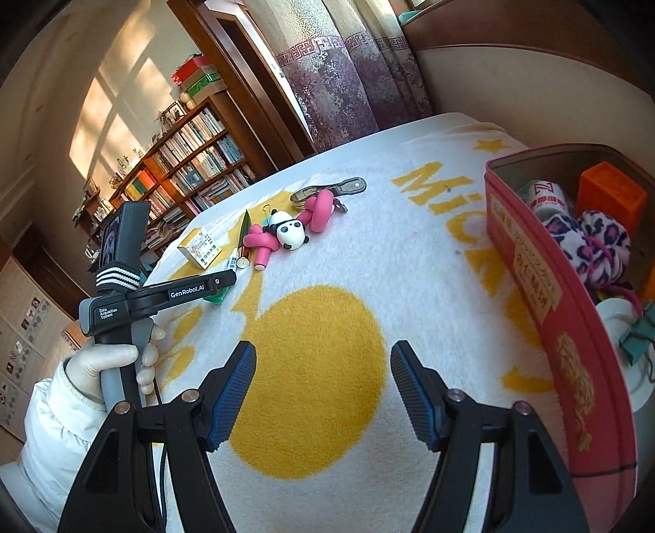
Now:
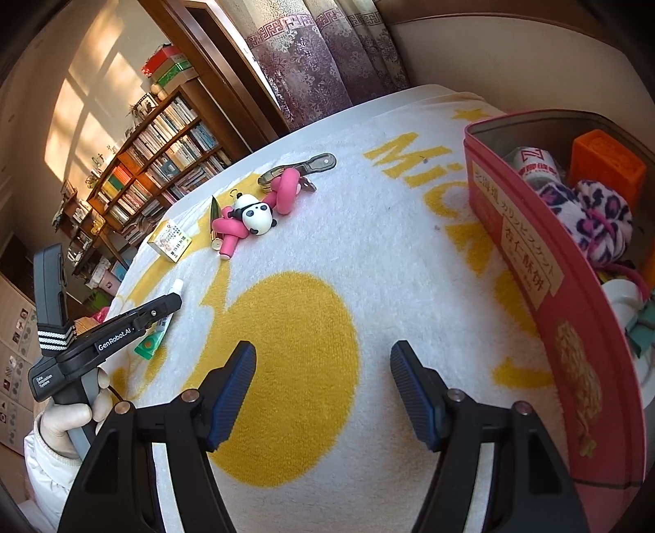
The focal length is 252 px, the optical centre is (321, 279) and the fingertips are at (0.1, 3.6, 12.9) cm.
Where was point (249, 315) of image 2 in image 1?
[282, 322]
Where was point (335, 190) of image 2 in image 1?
[365, 213]
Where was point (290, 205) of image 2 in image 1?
[324, 224]
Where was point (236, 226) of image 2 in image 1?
[270, 240]
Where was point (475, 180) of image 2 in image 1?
[492, 210]
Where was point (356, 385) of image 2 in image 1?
[382, 387]
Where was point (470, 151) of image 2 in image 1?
[489, 184]
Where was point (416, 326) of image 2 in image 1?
[437, 337]
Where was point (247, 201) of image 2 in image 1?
[281, 218]
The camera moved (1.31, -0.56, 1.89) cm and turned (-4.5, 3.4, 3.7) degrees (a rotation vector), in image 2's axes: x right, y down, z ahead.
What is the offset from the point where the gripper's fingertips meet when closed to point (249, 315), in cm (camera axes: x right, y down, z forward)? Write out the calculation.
In image 1: (282, 322)
Lens distortion: too large to triangulate
Estimated depth ≈ 19.3 cm
Right of the camera ≈ -5.8 cm
Down from the camera ≈ 2.8 cm
From the fingertips = (right, down, depth) - fingertips = (-5.8, 2.8, 19.3) - (0.1, 3.6, 12.9) = (-5.9, -0.8, 6.4) cm
Between the fingers? no
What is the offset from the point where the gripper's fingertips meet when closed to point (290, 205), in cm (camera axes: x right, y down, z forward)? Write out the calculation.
In image 1: (324, 224)
Lens distortion: small
With the camera's turn undone = (324, 224) rotated by (4.5, -3.4, -3.7) degrees = (305, 203)
Shift in x = 305 - 290 = 15 px
Pixels from centre = 305 - 321 = -16 px
Depth = (focal length × move right - pixels from centre × move ahead) / shift = (252 × 1.31 - (-16) × 1.89) / 15 = (330.12 - (-30.24)) / 15 = 360.36 / 15 = 24.0 cm
Right of the camera ≈ -3.1 cm
Down from the camera ≈ -7.4 cm
From the fingertips = (right, down, depth) - fingertips = (-3.1, -7.4, 24.0) - (0.1, 3.6, 12.9) = (-3.2, -11.0, 11.1) cm
Between the fingers? no
